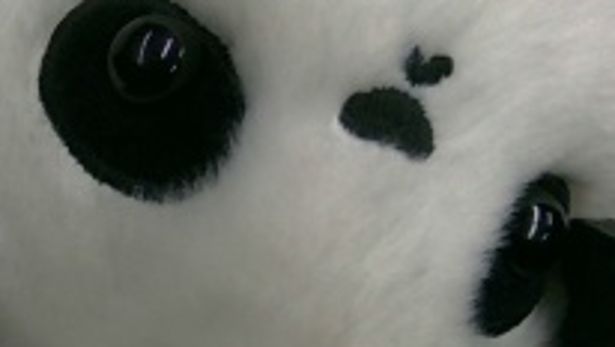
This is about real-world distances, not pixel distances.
As the crow flies, the point at (52, 148) to the point at (344, 28) is 3.4 cm.
The point at (225, 297) is at a depth of 7.1 cm.
The depth at the point at (52, 148) is 6.9 cm.
